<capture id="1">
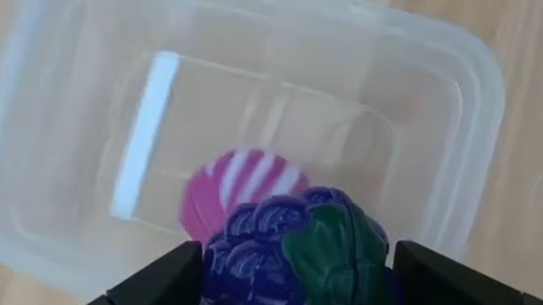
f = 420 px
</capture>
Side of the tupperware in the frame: left.
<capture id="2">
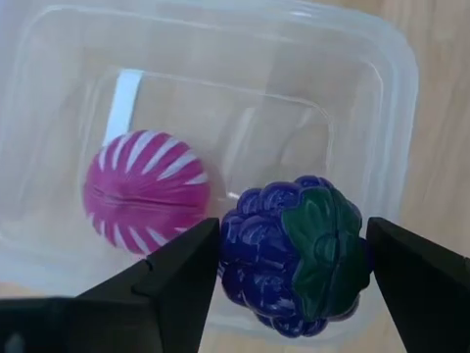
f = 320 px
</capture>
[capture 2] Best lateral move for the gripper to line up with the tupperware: right.
